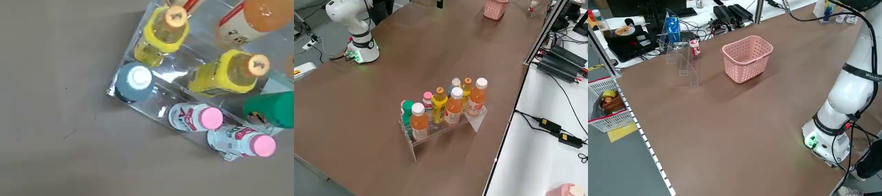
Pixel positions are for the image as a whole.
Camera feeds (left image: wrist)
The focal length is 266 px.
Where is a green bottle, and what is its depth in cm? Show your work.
Location: (288, 108)
Endpoints: (285, 92), (285, 128)
Apparent size = 128 - 92 = 36 px
True size ≈ 6.3 cm
Distance from the camera = focal length · true size / apparent size = 266 · 6.3 / 36 = 46.5 cm
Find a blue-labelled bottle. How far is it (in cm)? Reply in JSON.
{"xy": [133, 81], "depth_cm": 43.8}
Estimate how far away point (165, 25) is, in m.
0.353
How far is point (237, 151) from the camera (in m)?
0.529
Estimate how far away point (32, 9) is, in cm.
64.4
